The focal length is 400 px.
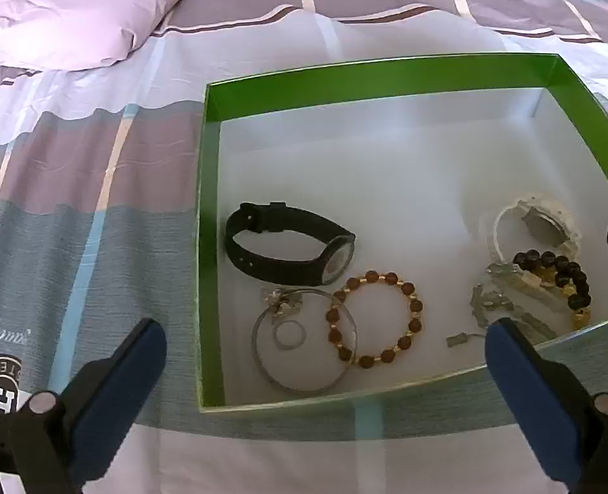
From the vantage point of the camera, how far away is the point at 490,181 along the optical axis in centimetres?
27.5

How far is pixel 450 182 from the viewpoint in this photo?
0.278 meters

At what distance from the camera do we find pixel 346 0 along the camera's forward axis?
421mm

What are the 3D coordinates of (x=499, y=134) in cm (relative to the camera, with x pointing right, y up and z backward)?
(16.6, 9.4, -29.6)

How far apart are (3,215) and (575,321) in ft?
1.481

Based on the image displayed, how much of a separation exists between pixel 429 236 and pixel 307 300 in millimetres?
92

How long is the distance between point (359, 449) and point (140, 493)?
0.443 feet

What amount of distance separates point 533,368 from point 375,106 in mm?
246

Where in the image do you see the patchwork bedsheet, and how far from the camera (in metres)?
(37, 186), 0.312 metres

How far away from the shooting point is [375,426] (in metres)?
0.206

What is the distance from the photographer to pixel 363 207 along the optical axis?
0.274m

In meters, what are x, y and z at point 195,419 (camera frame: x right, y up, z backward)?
(-0.066, -0.104, -0.215)

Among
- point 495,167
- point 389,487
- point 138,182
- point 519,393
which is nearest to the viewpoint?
point 519,393

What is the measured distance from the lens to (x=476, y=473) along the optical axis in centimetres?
18.4

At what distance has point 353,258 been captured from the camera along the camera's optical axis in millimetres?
257

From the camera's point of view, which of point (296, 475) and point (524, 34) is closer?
point (296, 475)

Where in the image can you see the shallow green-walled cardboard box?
(211, 211)

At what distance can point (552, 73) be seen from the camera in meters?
0.255

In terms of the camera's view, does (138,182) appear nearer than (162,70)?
Yes
